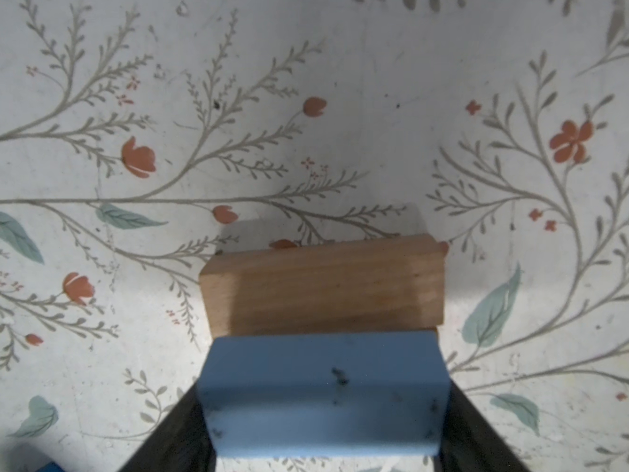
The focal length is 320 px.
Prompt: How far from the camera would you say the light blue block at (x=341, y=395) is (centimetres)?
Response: 7.8

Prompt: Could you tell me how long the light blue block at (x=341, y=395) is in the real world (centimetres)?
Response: 6.3

